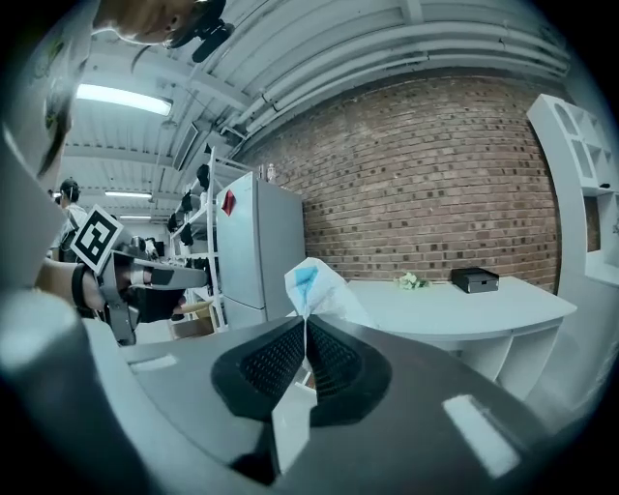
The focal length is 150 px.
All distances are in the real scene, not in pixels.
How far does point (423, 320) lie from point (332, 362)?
1.926 feet

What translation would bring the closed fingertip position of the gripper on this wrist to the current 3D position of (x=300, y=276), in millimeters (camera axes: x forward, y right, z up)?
(8, 0, 29)

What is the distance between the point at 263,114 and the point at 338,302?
192.6 cm

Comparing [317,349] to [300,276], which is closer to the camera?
[317,349]

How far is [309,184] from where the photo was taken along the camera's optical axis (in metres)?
1.301

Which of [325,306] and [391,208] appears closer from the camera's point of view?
[325,306]

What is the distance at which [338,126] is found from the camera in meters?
1.097

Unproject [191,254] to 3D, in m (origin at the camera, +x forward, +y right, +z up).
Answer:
(1.417, -1.352, -0.087)

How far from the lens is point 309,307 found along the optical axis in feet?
0.345

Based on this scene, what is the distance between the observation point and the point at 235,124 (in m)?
1.344

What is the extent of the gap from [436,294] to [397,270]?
348 mm

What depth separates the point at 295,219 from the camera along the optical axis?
1186 mm

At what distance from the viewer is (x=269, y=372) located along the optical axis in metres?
0.067

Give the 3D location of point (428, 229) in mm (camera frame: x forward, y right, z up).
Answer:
(818, 801, 118)

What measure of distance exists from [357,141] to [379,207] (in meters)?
0.599

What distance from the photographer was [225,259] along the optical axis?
1.000m

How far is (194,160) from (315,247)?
8.303 feet

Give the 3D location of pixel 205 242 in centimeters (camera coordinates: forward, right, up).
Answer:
(167.8, -136.1, 6.6)

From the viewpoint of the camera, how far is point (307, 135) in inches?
50.49

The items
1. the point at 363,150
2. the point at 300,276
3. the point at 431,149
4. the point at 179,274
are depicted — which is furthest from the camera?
the point at 363,150

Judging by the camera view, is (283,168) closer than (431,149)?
No

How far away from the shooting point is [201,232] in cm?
187.4

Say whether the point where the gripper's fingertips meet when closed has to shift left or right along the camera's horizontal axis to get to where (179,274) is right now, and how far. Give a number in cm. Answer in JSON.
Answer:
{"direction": "left", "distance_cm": 16.5}

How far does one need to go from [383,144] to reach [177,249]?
10.550 feet

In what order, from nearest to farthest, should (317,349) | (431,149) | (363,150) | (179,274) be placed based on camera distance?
(317,349), (179,274), (431,149), (363,150)

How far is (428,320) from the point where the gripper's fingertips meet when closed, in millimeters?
599

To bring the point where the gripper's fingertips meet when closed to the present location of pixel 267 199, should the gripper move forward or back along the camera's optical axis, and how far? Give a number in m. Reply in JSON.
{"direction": "forward", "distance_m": 0.817}
